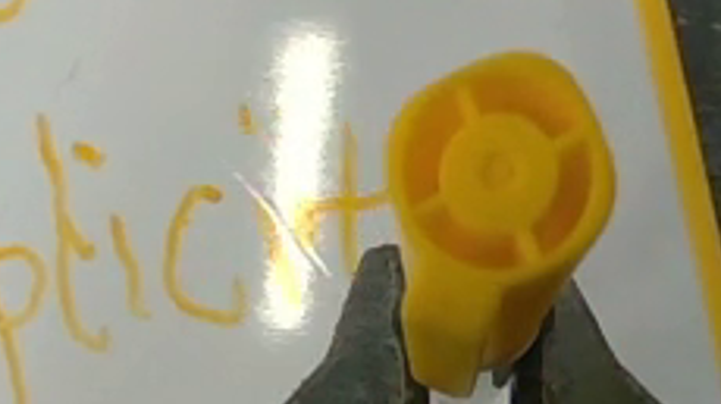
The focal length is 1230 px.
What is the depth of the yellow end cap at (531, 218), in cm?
6.5
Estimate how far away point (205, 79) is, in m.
0.233
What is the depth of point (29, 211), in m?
0.245
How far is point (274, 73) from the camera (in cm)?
23.0
